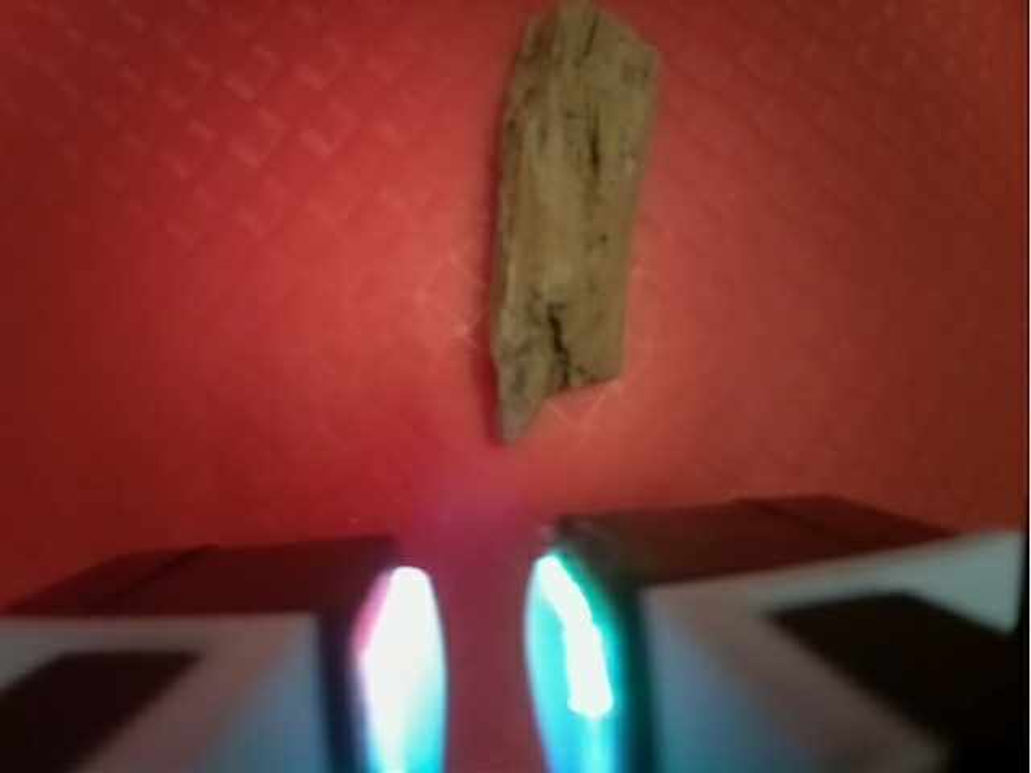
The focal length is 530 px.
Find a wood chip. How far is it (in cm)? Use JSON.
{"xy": [569, 210], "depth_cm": 7.7}
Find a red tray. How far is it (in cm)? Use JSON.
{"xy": [210, 274], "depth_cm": 8.1}
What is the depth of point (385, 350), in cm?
8.3
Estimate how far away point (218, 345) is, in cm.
8.1
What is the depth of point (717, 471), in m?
0.09
